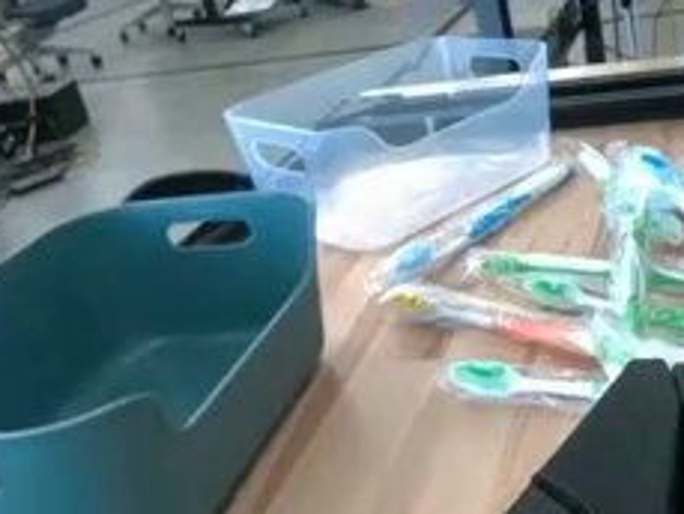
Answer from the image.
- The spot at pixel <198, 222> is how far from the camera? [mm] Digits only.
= 531
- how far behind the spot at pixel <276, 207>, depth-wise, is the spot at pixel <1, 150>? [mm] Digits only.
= 4097
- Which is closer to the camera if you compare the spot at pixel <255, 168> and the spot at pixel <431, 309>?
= spot at pixel <431, 309>
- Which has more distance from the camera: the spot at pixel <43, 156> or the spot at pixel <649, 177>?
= spot at pixel <43, 156>
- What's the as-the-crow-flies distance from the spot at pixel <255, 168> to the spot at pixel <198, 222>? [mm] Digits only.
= 153
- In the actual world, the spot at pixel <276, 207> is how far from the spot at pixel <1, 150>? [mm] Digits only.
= 4343
